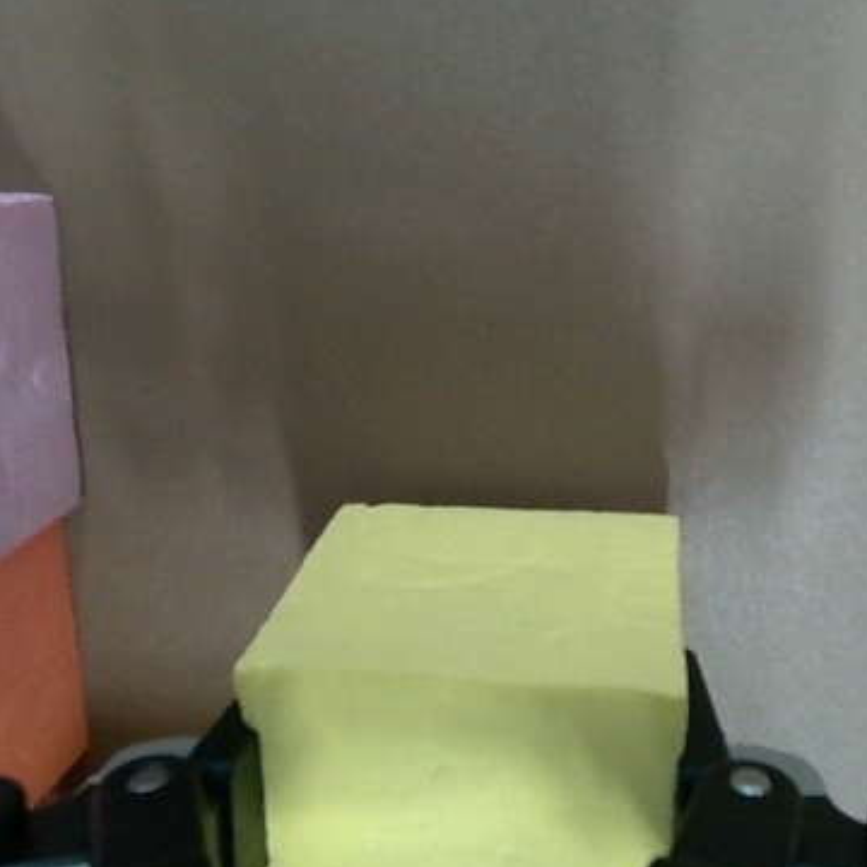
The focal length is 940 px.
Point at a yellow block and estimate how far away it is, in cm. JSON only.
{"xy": [463, 680], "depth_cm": 11.9}
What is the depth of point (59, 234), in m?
0.18
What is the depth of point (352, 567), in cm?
14.3
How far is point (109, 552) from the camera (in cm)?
19.4
